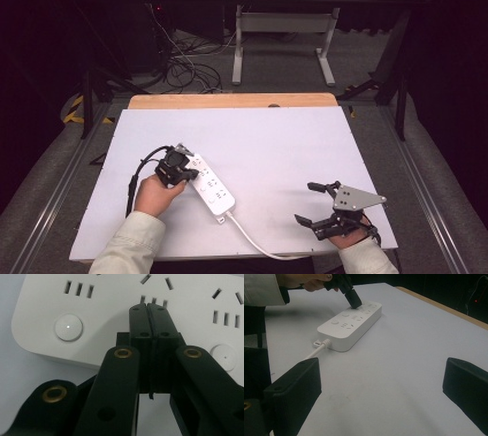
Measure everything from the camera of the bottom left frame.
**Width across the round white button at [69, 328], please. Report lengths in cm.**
1.4

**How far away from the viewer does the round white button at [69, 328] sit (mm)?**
108

